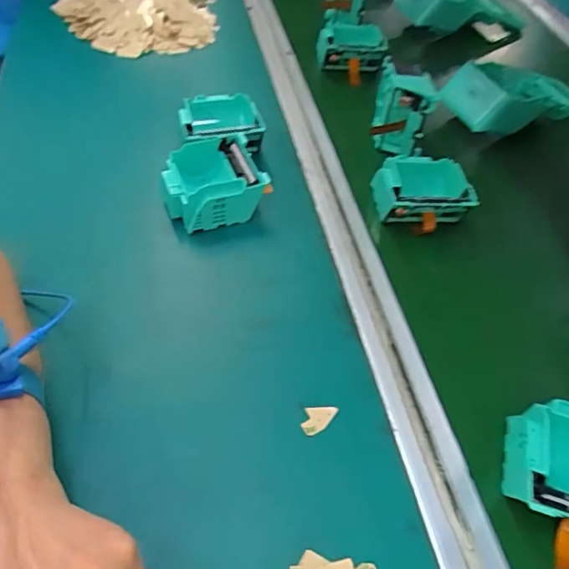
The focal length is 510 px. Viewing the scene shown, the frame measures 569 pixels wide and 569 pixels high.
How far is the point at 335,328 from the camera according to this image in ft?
1.239

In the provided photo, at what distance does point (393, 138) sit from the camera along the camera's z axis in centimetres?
52.6

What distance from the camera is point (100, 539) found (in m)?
0.210

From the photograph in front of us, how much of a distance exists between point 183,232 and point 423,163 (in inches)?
9.11

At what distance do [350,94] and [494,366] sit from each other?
37.1cm

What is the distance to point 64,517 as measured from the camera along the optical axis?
0.217 metres

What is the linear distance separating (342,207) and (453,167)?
0.109 meters

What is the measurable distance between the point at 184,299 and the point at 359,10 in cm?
52.0

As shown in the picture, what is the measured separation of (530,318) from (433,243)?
0.333 feet

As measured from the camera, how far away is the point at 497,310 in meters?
0.422

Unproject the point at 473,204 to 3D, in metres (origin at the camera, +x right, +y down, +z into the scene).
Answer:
(0.160, -0.068, 0.433)

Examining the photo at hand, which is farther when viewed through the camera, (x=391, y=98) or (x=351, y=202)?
(x=391, y=98)

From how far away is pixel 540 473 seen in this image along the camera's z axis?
0.932ft

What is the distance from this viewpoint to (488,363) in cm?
40.9

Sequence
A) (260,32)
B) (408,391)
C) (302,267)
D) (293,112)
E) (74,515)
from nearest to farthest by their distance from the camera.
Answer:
1. (74,515)
2. (408,391)
3. (302,267)
4. (293,112)
5. (260,32)

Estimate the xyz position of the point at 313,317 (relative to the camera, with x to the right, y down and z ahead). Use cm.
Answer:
(2.1, 2.5, 38.0)

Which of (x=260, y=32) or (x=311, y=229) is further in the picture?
(x=260, y=32)

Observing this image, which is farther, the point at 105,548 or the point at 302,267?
the point at 302,267

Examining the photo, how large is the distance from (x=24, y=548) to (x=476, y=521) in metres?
0.238

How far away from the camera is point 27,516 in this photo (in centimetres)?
21.1

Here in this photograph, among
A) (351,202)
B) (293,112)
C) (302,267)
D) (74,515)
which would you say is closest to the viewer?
(74,515)

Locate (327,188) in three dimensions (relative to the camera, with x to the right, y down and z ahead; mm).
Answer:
(40, -90, 478)

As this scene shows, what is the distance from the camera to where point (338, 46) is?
24.03 inches
